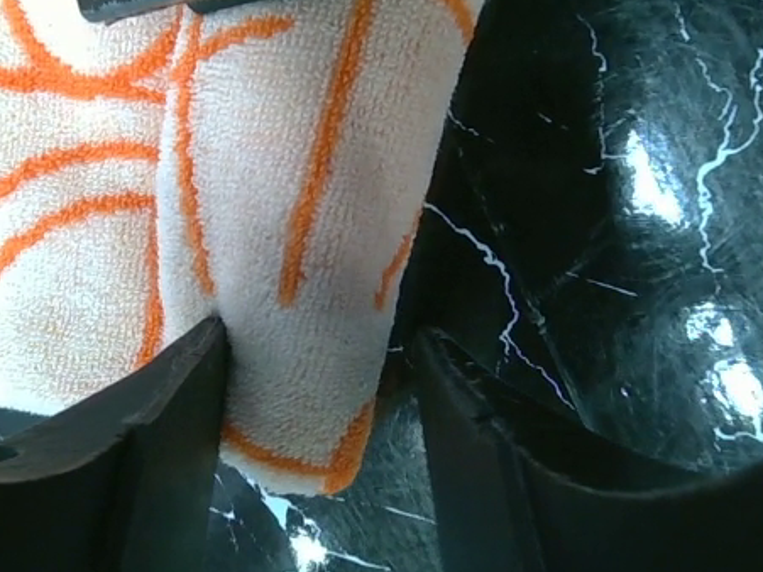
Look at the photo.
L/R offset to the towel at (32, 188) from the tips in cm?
6.5 centimeters left
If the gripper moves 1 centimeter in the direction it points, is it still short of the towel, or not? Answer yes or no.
yes
